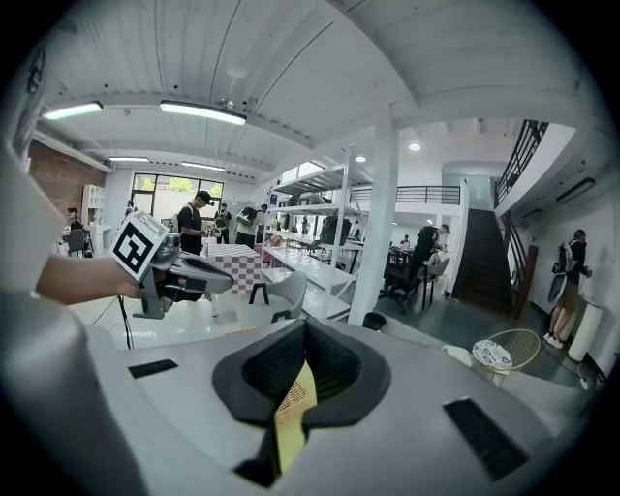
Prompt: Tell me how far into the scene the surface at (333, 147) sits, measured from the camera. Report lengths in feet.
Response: Approx. 7.4 feet

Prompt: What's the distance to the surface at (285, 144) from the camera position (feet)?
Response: Approx. 9.0 feet

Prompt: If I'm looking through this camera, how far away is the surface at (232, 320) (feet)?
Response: Approx. 4.9 feet

